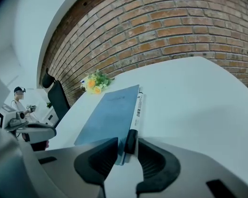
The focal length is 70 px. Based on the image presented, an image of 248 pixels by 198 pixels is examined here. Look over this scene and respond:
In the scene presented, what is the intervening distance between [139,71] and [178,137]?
1.146 feet

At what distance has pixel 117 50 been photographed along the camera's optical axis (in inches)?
19.17

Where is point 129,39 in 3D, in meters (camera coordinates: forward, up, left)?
(0.415, 0.405, -0.029)

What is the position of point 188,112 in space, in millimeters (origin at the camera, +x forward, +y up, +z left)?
(105, -23, -121)

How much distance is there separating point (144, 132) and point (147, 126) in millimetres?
16

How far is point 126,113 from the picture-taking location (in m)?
0.154

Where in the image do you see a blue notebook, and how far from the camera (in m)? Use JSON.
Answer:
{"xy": [109, 115], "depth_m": 0.160}

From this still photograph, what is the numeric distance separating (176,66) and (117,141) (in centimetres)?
34.9

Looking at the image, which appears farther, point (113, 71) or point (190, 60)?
point (113, 71)

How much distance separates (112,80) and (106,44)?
311mm

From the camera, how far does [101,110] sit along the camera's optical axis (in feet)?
0.714

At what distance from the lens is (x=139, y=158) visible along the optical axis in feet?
0.268

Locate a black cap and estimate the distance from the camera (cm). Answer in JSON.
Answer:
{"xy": [131, 142], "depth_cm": 11.4}

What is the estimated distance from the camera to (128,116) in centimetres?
14.8

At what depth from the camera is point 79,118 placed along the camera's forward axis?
259 millimetres

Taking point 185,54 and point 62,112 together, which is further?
point 62,112

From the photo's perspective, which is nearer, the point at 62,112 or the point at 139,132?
the point at 139,132

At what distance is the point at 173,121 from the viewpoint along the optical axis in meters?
0.107

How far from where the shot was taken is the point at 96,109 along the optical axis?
0.234 m
